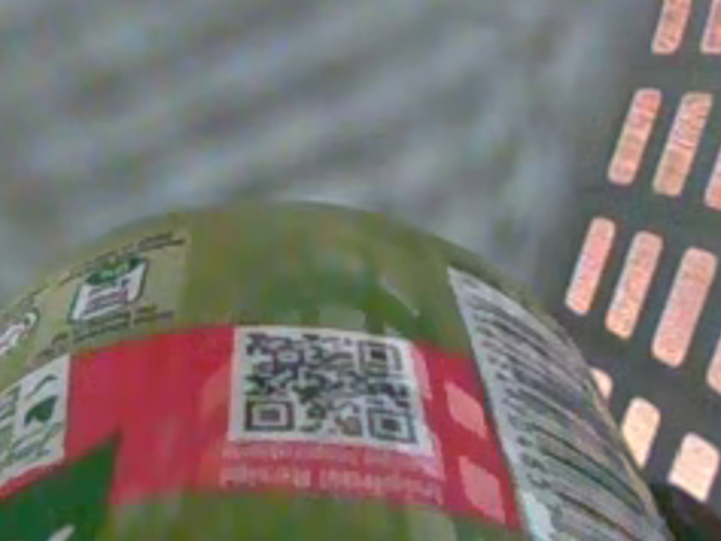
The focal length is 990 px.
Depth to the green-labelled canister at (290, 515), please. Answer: ~2.4in
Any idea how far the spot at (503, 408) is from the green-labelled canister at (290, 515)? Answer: ~0.8in
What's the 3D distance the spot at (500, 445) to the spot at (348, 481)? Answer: ~0.5in
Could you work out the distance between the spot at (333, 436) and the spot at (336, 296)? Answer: ~0.6in
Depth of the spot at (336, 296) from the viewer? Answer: ~3.1in
